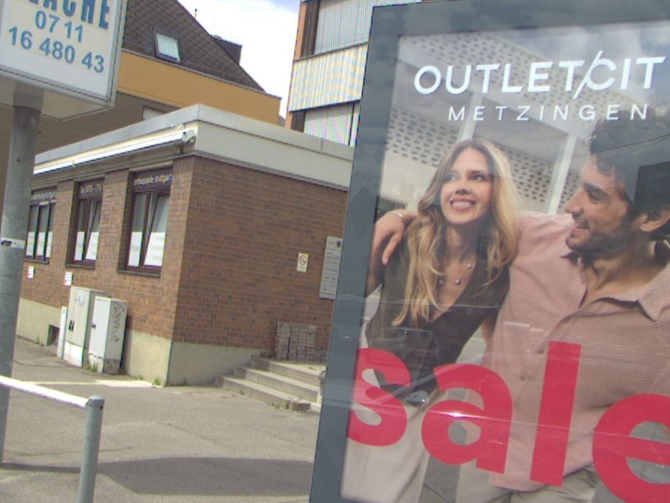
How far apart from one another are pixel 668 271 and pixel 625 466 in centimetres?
61

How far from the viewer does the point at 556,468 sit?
8.36 feet

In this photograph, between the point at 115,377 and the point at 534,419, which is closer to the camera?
the point at 534,419

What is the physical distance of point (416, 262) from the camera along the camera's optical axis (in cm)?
284

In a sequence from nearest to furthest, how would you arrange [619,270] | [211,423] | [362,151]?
[619,270]
[362,151]
[211,423]

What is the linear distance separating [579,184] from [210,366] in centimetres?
999

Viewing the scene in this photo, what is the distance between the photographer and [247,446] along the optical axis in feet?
24.7

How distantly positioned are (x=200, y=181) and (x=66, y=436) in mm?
5550

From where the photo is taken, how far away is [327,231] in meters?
13.4

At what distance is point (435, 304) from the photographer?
2798mm

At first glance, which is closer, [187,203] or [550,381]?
[550,381]

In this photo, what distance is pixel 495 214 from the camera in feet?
9.00

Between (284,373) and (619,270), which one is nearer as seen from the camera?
(619,270)

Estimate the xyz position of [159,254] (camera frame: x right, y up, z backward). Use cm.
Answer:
(-305, -6, -1296)

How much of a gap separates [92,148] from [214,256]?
5466 millimetres

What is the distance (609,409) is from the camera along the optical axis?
2.52 metres

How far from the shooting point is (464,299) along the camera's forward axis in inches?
108

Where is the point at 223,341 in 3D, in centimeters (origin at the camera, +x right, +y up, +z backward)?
(-182, -140, -1217)

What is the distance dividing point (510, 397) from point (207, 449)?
5.02 meters

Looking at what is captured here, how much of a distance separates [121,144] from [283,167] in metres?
3.70

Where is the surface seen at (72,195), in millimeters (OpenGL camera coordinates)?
(-5852, 1201, -16620)

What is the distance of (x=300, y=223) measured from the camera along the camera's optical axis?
1303 centimetres

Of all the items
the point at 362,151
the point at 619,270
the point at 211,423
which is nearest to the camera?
the point at 619,270
